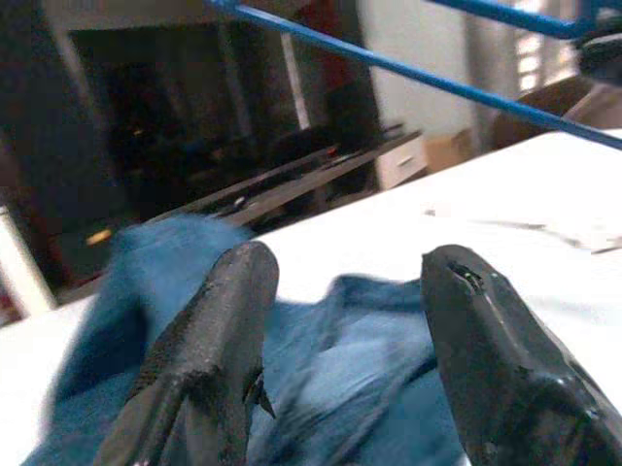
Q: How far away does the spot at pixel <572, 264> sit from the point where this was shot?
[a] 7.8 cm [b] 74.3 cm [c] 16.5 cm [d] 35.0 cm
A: [d] 35.0 cm
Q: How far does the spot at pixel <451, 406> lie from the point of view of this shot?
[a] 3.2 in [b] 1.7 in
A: [a] 3.2 in
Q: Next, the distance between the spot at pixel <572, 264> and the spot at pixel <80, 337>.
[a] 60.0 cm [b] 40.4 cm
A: [b] 40.4 cm
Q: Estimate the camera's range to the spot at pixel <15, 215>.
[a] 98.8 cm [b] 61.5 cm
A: [a] 98.8 cm
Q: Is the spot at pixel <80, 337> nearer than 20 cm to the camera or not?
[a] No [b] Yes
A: [a] No
